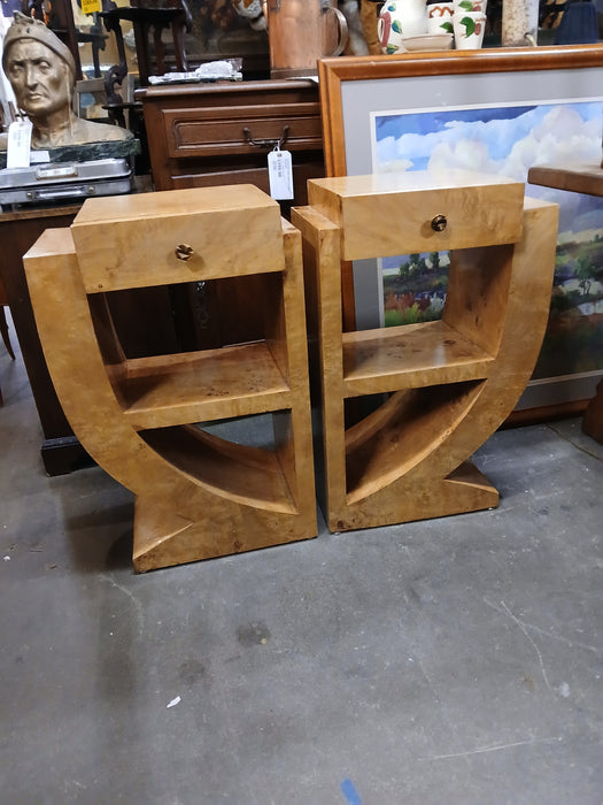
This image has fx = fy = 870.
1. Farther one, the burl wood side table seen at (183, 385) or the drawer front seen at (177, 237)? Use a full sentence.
Checking the burl wood side table seen at (183, 385) against the drawer front seen at (177, 237), the farther from the camera turns out to be the burl wood side table.
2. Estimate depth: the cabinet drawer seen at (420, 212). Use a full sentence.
The distance between the lens and the cabinet drawer seen at (420, 212) is 1.5 m.
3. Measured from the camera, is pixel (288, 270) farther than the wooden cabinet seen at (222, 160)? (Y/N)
N
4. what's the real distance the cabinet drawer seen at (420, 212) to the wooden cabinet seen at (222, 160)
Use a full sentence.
The direct distance between the cabinet drawer seen at (420, 212) and the wooden cabinet seen at (222, 160) works out to 0.6 m.
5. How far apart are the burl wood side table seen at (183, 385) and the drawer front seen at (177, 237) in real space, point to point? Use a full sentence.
The Euclidean distance from the burl wood side table seen at (183, 385) to the drawer front seen at (177, 237) measures 0.3 m.
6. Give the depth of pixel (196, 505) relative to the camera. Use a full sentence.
The range from the camera to pixel (196, 505) is 1.6 m.
